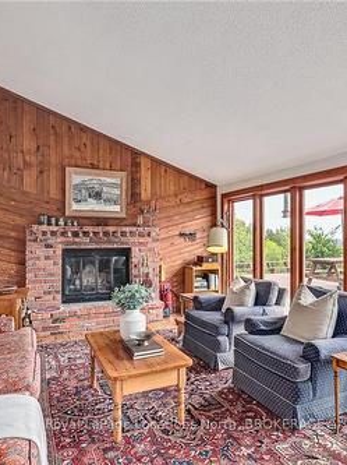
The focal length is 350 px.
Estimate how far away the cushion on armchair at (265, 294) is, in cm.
382.2
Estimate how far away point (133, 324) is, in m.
2.887
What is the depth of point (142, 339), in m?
2.719
